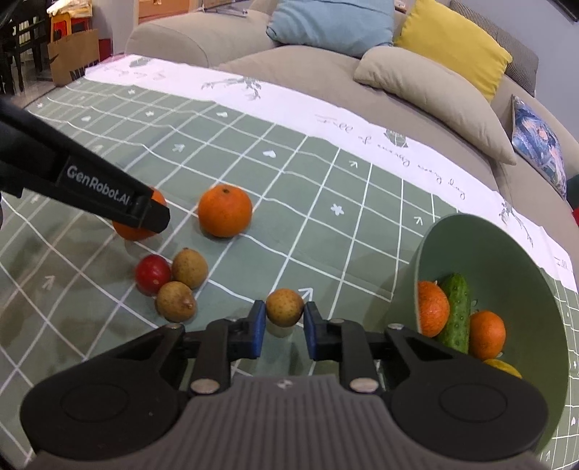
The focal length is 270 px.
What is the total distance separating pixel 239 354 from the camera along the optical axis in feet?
0.305

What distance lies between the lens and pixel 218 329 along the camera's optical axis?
90 mm

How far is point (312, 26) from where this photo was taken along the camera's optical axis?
0.688 meters

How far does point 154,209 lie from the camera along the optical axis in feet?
0.492

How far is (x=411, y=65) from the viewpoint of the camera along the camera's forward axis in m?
0.524

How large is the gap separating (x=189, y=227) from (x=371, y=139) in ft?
1.033

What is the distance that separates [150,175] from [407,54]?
2.471 feet

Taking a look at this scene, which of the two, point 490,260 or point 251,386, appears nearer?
point 251,386

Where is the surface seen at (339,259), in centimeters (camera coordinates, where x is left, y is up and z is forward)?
(-4.7, -1.4, 23.2)

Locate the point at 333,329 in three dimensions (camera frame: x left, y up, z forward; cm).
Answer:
(-1.9, -3.4, 10.5)

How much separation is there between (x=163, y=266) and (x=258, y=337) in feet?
0.340

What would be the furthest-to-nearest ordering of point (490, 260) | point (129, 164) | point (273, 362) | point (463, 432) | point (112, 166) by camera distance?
point (129, 164) > point (490, 260) > point (273, 362) > point (112, 166) > point (463, 432)

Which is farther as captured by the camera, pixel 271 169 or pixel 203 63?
pixel 203 63

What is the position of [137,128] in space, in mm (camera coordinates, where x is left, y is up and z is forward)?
(191, 149, 290)

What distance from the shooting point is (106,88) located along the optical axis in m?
0.357

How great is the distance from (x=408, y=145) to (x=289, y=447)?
1.563 ft

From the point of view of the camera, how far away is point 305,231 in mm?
243

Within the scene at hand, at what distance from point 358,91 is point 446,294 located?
48.7 centimetres

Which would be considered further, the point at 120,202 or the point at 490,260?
the point at 490,260

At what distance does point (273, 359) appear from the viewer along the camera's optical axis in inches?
6.73

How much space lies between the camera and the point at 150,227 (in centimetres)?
15.3

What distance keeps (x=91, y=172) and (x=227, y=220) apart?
0.133 m

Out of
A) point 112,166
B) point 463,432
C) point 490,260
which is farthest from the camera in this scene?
point 490,260
